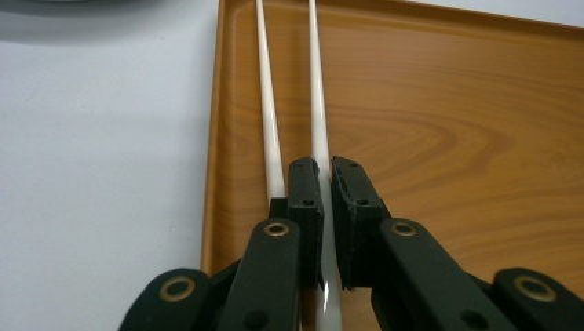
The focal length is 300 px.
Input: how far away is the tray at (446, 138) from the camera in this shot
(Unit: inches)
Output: roughly 6.1 in
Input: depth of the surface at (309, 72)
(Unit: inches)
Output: roughly 6.1 in
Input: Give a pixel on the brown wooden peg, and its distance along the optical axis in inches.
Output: No brown wooden peg in view, so I can't say.
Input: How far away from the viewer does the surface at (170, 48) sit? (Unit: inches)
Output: roughly 6.3 in
